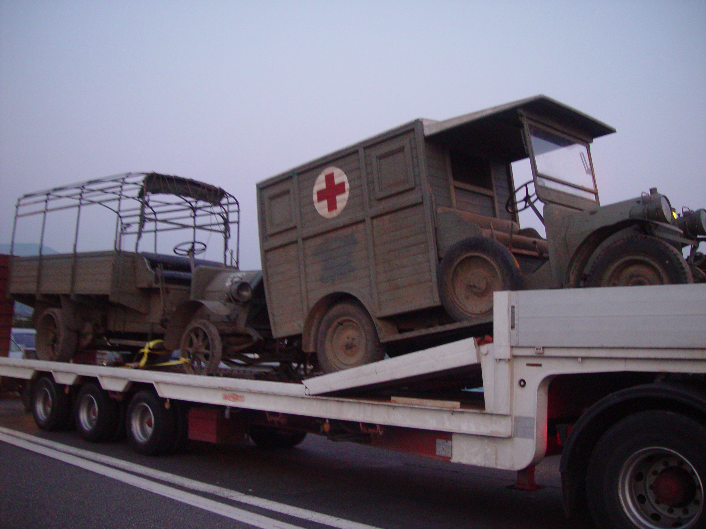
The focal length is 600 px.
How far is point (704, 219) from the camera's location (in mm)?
4965

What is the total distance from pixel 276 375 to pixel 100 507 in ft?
11.9

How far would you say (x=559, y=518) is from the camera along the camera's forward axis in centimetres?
507

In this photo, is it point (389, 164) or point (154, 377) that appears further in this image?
point (154, 377)

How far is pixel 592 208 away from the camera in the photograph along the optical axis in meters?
5.11

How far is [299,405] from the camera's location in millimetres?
5656

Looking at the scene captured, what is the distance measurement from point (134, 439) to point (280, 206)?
11.5 feet

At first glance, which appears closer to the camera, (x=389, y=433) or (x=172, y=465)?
(x=389, y=433)

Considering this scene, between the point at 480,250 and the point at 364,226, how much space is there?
58.5 inches

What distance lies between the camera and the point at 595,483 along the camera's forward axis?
3.61 metres

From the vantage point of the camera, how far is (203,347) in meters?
7.99

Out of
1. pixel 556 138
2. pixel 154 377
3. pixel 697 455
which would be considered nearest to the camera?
pixel 697 455

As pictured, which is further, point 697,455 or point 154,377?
point 154,377

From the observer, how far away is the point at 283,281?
24.0 feet

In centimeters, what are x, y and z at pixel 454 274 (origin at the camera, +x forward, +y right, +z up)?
(557, 94, -9)

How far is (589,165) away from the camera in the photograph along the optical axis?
6.53m

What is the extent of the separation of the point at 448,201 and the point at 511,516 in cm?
303

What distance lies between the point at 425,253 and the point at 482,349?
1.78 m

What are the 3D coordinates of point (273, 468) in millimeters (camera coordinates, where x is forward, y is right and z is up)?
(7172, -945, -2430)

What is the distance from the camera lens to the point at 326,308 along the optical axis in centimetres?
687

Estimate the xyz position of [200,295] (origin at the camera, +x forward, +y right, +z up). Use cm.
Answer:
(907, -229, -47)

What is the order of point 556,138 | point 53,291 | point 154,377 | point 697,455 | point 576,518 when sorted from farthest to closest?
point 53,291 > point 154,377 > point 556,138 > point 576,518 > point 697,455

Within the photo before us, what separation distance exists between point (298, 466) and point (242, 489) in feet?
5.12
